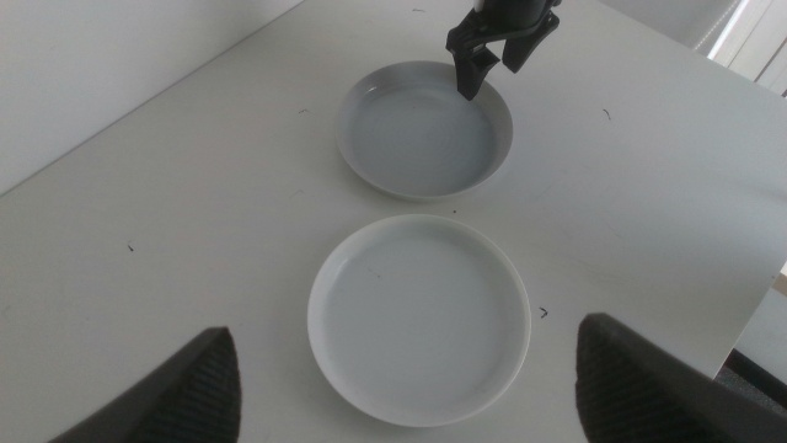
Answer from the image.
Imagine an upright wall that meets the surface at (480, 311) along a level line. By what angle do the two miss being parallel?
Approximately 82 deg.
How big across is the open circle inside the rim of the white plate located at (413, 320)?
Approximately 7 in.
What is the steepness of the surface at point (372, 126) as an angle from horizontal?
Approximately 2 deg.
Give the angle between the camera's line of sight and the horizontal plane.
Approximately 55 deg.
